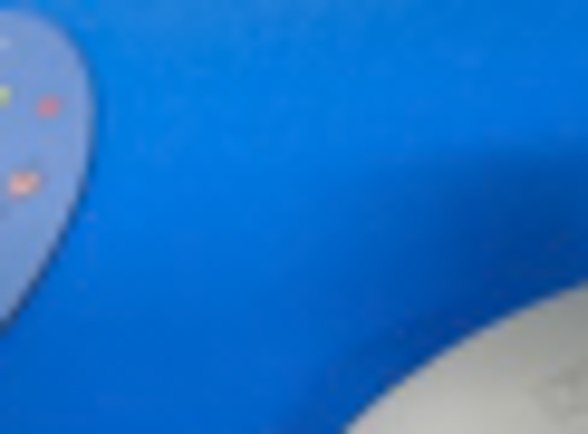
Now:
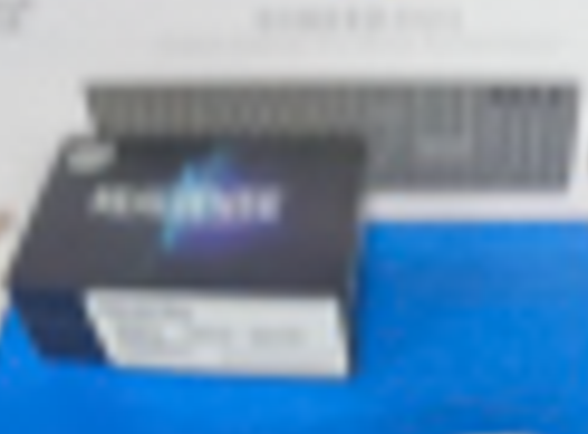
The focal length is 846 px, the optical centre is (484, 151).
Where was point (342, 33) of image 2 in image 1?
out of view
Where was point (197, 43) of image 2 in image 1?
out of view
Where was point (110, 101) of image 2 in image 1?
out of view
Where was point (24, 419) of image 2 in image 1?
out of view
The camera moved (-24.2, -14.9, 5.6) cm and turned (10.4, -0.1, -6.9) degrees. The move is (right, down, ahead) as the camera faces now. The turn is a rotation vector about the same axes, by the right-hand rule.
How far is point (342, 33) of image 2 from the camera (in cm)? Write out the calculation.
Match in image 1: out of view, so can't triangulate
Estimated depth ≈ 33.7 cm
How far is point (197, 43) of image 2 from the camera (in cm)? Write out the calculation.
Match in image 1: out of view, so can't triangulate
Estimated depth ≈ 33.7 cm
